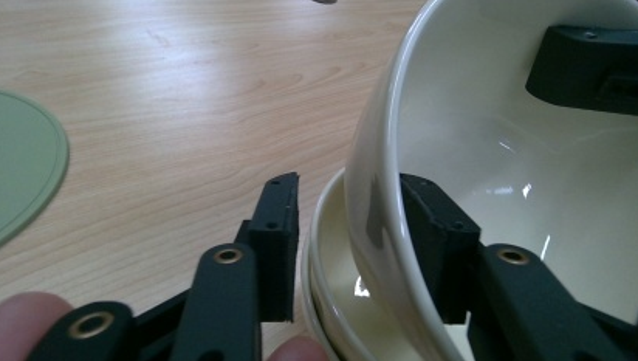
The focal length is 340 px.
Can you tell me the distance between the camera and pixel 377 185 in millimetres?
76

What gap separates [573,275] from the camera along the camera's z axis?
5.85 inches

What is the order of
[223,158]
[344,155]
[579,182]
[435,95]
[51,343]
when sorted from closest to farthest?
1. [51,343]
2. [435,95]
3. [579,182]
4. [223,158]
5. [344,155]

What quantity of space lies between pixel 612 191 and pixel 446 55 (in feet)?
0.326

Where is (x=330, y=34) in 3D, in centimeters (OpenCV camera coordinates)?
(1.4, -17.8, 41.0)

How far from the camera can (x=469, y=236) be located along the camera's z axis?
72 mm

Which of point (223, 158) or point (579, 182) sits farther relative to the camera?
point (223, 158)

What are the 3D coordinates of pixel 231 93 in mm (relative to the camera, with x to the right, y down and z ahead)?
(-78, -77, 300)

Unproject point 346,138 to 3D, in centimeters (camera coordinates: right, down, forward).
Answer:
(2.4, -3.7, 29.5)

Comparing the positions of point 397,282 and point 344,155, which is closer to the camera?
point 397,282

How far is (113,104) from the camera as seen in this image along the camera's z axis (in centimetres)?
26.2

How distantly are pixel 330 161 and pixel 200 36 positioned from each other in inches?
7.99

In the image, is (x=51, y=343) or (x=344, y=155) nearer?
(x=51, y=343)

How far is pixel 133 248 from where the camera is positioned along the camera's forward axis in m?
0.195

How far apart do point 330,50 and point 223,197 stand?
0.237m

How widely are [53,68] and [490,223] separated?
1.107 feet

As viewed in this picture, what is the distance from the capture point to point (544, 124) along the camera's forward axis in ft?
0.457

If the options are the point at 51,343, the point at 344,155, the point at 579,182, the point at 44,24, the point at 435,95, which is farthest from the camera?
the point at 44,24

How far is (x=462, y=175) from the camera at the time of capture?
0.497ft

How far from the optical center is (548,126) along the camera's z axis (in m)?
0.140

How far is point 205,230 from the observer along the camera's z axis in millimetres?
212

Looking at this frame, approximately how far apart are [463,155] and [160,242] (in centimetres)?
17.4

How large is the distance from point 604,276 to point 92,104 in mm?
333
